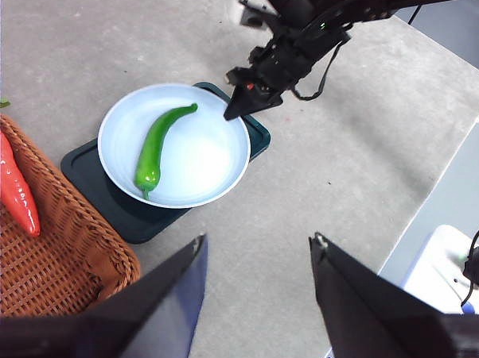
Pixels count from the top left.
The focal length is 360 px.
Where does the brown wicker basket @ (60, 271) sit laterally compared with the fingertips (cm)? 21.9 to the left
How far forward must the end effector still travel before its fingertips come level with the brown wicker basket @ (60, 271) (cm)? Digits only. 22.1
